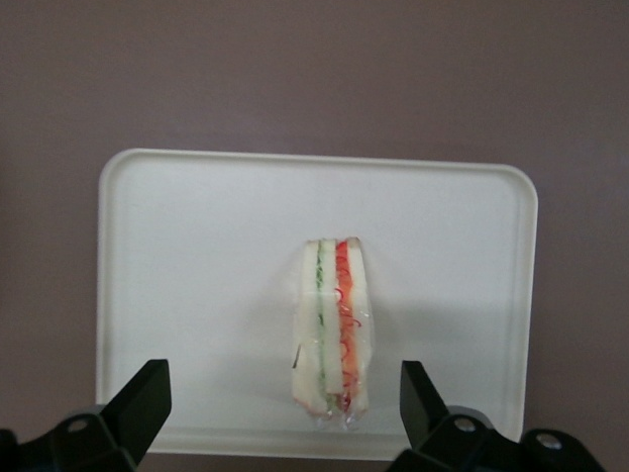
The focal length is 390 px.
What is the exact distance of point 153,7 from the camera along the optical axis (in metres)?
0.34

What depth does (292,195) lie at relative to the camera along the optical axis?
0.34 meters

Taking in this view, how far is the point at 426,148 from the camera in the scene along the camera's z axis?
34.4cm

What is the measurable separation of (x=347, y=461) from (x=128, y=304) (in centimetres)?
24.2

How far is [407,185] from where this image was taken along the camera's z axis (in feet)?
1.13

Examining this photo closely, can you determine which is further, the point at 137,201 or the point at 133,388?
the point at 137,201

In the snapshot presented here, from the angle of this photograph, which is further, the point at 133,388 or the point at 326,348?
the point at 326,348

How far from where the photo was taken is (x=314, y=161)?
0.34m

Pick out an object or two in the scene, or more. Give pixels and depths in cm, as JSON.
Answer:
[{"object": "tray", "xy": [194, 246], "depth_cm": 34.5}, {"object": "sandwich", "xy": [334, 326], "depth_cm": 28.5}]

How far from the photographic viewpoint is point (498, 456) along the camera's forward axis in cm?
9.8

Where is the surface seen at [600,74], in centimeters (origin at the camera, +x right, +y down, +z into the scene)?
(25.1, -14.2, 34.2)

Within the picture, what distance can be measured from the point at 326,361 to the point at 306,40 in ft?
0.88

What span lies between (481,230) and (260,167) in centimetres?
20.2

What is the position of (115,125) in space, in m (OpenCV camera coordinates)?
(-0.175, -0.097, 0.345)

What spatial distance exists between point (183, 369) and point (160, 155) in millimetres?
190

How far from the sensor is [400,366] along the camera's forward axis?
1.142 ft

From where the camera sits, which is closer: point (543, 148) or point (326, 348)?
point (326, 348)

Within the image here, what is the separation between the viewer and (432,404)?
11.5cm
